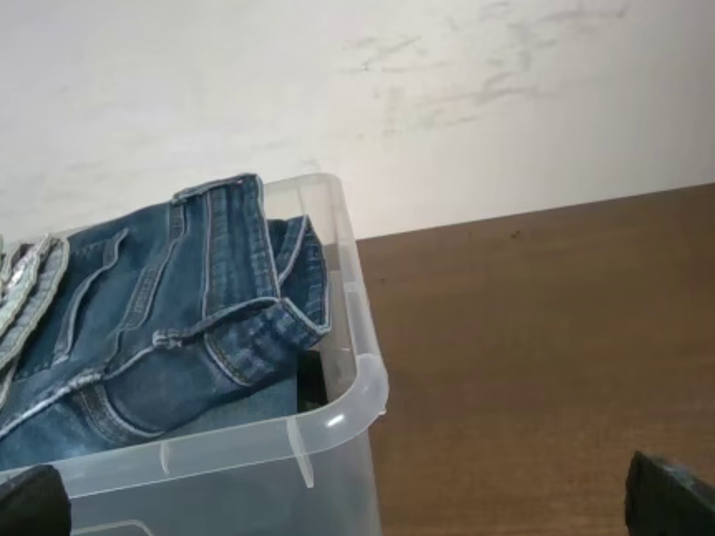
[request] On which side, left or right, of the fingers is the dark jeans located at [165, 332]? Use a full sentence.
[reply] In the photo, the dark jeans located at [165, 332] are found to the left of the gripper.
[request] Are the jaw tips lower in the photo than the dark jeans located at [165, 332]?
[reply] Yes.
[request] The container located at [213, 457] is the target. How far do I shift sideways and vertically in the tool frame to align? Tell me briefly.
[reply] The gripper should go 3.7 cm left and 5.3 cm down.
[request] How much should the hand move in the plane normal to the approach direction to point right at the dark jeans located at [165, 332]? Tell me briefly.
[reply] Move the gripper 7.3 cm left and 4.6 cm down.
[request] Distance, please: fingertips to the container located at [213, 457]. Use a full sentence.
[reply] The container located at [213, 457] sits 9.5 cm from the gripper's fingertips.
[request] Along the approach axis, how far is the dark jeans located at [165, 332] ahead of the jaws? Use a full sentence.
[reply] In the pointing direction, the distance still to close between the jaws and the dark jeans located at [165, 332] is 14.5 cm.
